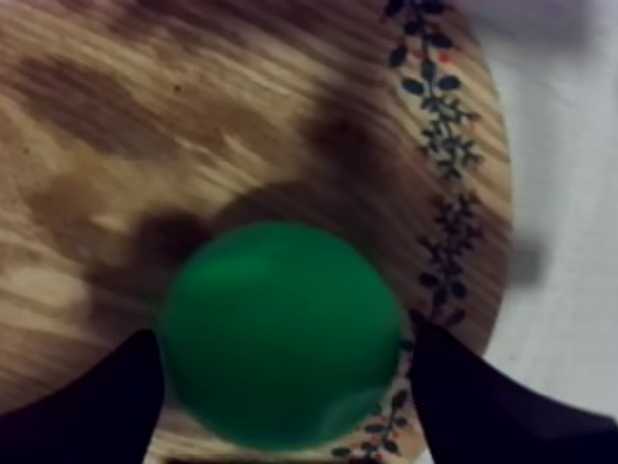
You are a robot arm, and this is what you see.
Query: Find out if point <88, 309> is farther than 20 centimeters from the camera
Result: no
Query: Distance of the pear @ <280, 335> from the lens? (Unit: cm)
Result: Somewhere near 10.8 centimeters.
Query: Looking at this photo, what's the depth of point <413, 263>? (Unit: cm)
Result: I'd estimate 15.3 centimeters.
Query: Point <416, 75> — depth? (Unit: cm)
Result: The camera is 13.8 centimeters from point <416, 75>.
